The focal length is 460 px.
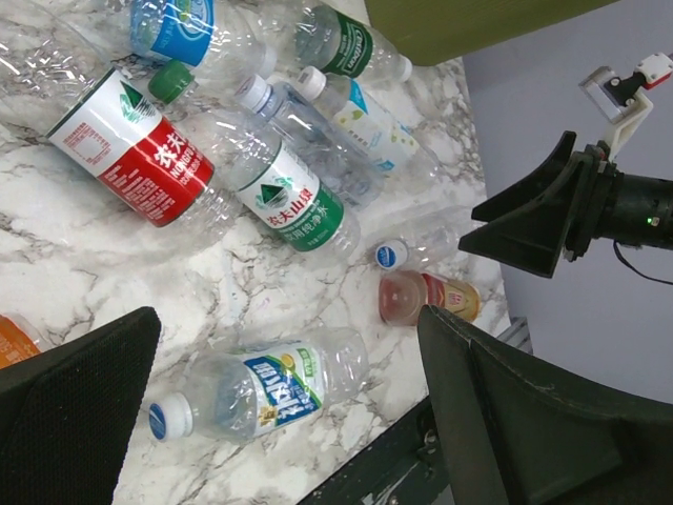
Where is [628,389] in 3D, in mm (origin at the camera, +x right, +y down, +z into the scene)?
(497, 235, 799)

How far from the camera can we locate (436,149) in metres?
0.714

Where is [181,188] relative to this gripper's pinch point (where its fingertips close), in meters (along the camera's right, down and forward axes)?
(-0.088, -0.063, 0.152)

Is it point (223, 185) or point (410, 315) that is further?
point (410, 315)

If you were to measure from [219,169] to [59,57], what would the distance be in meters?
0.132

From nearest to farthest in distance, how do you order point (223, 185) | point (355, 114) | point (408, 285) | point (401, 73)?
point (223, 185)
point (355, 114)
point (408, 285)
point (401, 73)

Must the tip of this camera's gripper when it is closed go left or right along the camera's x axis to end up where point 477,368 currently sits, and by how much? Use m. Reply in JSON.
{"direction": "right", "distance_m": 0.048}

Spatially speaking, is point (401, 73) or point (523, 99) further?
point (523, 99)

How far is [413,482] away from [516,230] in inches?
13.93

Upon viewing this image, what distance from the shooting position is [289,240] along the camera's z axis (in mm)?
416

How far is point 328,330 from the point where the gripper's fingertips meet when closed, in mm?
284

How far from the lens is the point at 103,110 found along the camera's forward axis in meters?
0.265

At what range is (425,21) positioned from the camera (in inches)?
22.76

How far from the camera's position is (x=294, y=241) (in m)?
0.413

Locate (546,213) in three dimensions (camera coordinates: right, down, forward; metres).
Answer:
(0.168, -0.032, 0.377)

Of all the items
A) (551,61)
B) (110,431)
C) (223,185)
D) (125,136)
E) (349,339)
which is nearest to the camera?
(110,431)

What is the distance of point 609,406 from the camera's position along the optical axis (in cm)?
7.0

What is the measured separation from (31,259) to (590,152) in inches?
16.18

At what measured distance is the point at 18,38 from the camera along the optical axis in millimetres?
288

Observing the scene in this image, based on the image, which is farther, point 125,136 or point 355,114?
point 355,114

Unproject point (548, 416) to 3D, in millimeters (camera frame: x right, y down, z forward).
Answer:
(34, 26, 75)

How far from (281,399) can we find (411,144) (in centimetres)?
32.8

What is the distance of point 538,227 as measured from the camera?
0.382 m

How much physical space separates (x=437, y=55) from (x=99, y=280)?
0.555m

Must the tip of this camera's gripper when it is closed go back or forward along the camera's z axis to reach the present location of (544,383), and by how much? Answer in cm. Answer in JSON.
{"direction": "back", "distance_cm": 6.3}

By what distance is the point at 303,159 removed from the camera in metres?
0.435

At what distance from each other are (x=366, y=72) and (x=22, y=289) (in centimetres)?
43.0
